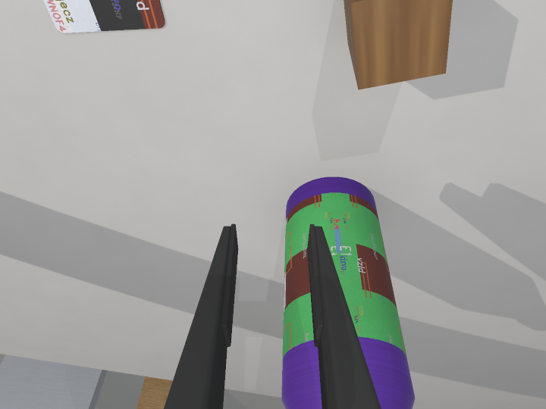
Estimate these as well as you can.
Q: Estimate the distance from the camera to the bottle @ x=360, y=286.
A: 0.189 m
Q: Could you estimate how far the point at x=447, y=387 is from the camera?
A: 0.512 m
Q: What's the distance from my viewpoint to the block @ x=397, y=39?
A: 0.138 m
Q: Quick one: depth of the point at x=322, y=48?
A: 0.185 m
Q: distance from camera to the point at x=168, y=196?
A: 0.266 m
